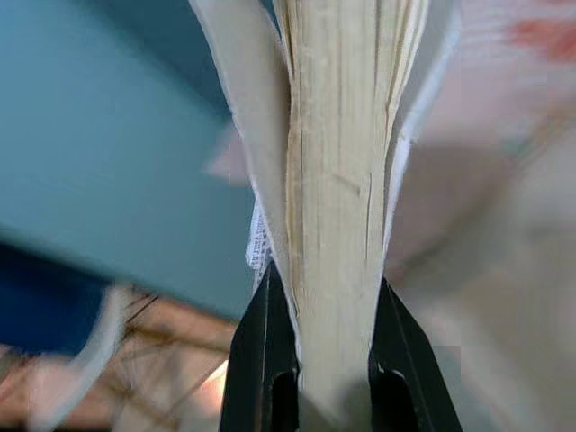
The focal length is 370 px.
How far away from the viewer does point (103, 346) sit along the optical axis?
814mm

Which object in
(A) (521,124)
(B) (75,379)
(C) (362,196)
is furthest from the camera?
(B) (75,379)

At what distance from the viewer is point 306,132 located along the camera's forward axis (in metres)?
0.065

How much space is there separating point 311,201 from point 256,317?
0.090 ft

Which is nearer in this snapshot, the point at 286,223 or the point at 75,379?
the point at 286,223

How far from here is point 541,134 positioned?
1.079ft

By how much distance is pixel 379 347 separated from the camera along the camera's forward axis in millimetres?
69

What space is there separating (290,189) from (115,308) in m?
0.896

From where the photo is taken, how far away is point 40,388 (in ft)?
2.904

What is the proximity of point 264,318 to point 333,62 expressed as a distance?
50 mm

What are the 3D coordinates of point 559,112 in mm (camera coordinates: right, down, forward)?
(238, -87, 320)

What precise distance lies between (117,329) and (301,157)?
34.91 inches

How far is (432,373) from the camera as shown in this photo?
0.066 meters

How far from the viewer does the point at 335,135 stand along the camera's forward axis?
6.5 centimetres

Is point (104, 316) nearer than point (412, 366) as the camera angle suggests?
No

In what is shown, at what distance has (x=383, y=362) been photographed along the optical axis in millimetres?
66

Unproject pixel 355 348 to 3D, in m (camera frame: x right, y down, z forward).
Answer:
(0.013, 0.026, 0.068)

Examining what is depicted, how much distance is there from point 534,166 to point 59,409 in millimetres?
1000

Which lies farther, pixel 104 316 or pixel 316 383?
pixel 104 316

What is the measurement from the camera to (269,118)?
0.228 ft

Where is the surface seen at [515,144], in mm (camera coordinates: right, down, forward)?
(202, -60, 324)

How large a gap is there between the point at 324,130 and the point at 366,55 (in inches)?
0.57

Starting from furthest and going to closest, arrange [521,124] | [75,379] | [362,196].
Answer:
1. [75,379]
2. [521,124]
3. [362,196]
